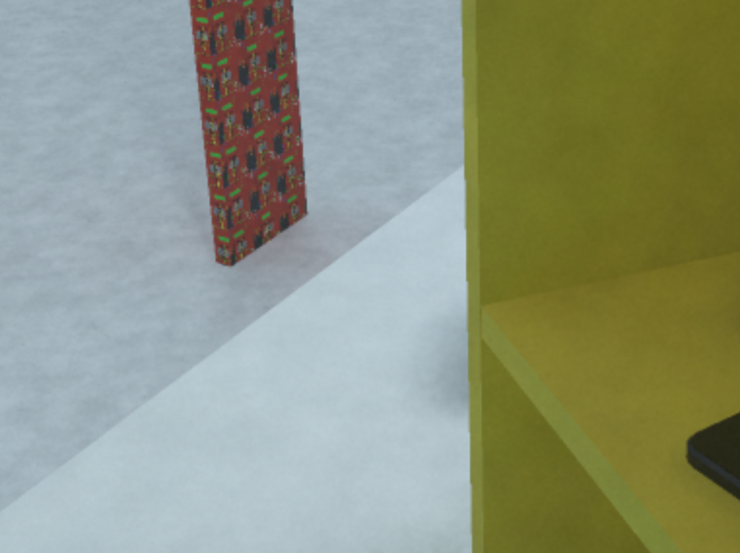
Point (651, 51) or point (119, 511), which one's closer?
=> Point (651, 51)
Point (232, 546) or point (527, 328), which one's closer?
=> Point (527, 328)
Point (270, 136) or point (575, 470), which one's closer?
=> Point (575, 470)
